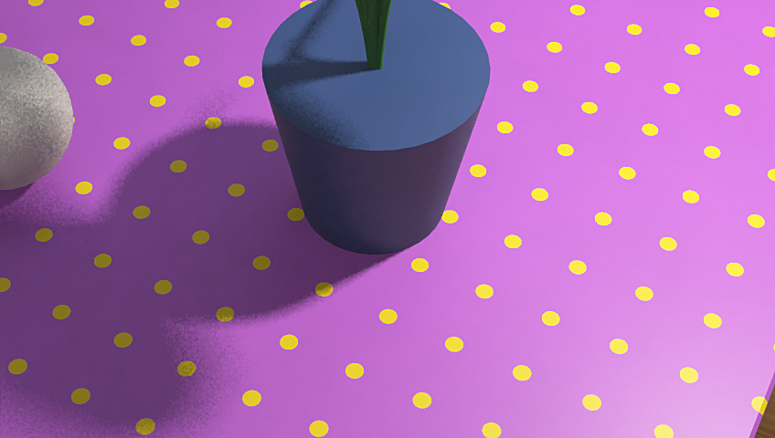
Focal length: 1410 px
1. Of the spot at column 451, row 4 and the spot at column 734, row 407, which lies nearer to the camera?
The spot at column 734, row 407
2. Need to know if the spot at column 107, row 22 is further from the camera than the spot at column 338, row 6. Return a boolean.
True
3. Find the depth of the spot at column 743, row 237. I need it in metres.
About 0.661 meters
